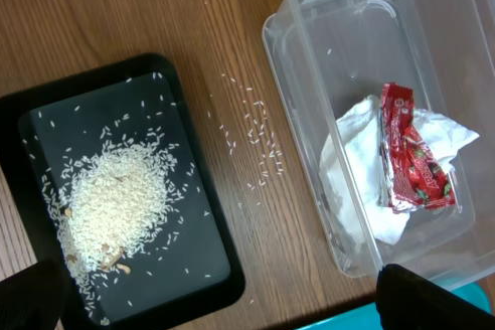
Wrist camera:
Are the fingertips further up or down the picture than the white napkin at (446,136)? down
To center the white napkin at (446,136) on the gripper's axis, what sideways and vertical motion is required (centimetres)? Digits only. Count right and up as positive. [24.0, -5.6]
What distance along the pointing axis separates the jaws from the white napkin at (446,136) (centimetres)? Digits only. 25.5
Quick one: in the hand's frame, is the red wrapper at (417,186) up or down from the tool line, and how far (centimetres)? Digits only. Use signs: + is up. -9.9
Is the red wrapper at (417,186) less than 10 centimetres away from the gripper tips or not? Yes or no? no
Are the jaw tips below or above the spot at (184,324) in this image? above
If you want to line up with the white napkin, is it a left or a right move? right
